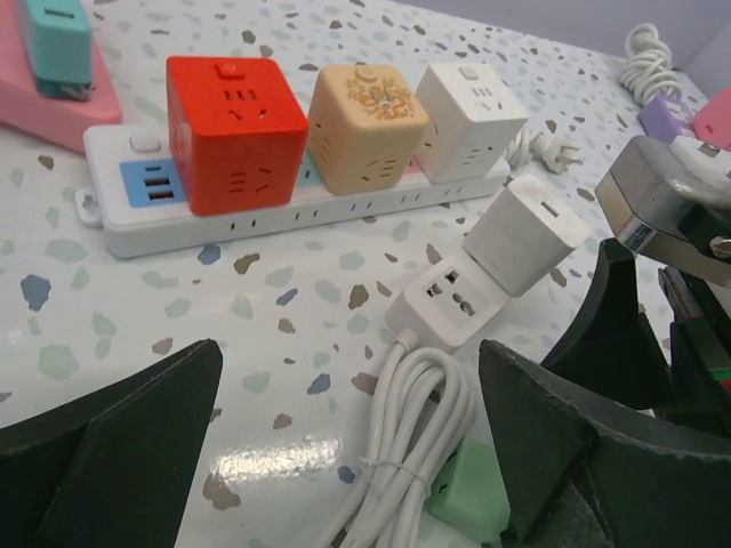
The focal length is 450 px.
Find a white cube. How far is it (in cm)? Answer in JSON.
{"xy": [475, 114], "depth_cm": 28.6}
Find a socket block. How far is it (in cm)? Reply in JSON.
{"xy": [237, 126], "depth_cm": 21.2}
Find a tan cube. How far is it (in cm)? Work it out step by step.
Position in the image: (369, 122)
Endpoints: (367, 65), (367, 190)
Size in pixels = 190 - 65 = 125 px
True size ≈ 7.5 cm
Depth = focal length × true size / size in pixels = 450 × 7.5 / 125 = 27.0 cm
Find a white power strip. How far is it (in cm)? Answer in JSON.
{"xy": [166, 227], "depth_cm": 24.3}
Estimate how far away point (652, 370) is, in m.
0.21
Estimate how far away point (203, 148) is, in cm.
20.8
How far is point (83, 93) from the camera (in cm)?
25.6
